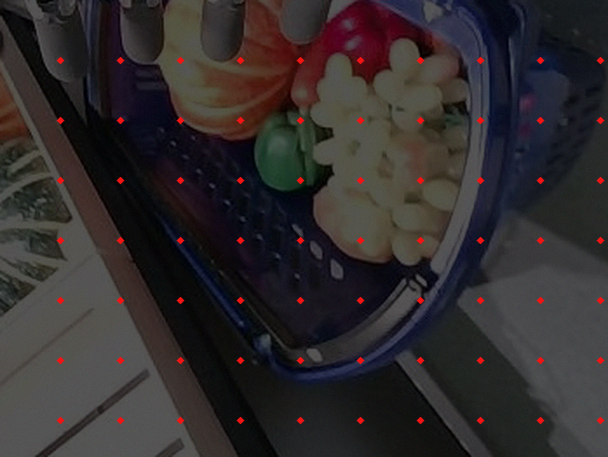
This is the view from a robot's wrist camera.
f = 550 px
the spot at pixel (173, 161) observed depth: 601 mm.
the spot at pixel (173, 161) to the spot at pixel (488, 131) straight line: 370 mm.
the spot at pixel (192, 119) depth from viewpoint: 573 mm.
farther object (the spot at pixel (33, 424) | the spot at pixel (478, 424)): The spot at pixel (478, 424).
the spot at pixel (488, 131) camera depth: 321 mm.
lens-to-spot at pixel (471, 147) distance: 331 mm.
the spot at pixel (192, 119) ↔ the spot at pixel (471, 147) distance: 327 mm.
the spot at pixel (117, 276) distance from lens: 459 mm.
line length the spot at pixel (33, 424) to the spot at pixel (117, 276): 269 mm.
